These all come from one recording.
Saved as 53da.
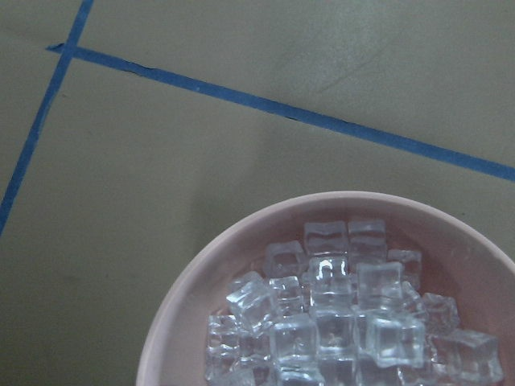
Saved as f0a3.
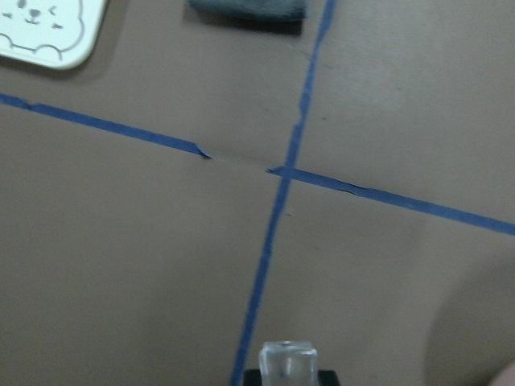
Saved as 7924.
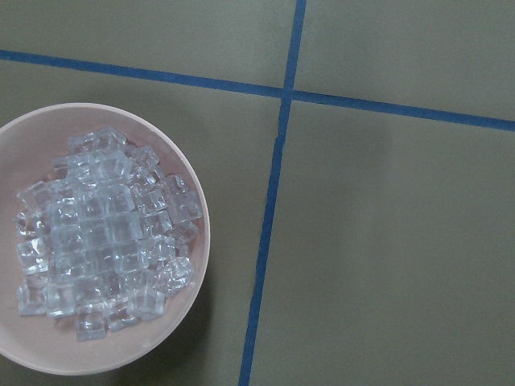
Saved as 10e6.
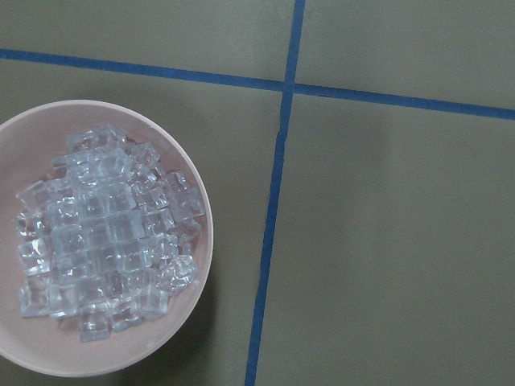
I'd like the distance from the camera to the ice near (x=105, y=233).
0.31 m.
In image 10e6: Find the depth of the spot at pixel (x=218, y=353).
0.36 m.
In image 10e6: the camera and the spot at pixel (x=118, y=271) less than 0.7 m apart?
Yes.
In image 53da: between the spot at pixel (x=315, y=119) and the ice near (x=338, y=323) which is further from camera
The spot at pixel (x=315, y=119).
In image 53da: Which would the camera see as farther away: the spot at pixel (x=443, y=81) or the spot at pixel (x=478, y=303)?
The spot at pixel (x=443, y=81).
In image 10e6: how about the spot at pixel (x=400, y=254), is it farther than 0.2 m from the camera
Yes.
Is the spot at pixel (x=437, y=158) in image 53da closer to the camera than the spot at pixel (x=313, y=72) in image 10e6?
Yes.
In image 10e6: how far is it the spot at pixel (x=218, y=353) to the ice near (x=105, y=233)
0.16 m.
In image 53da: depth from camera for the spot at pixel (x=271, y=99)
0.29 m.
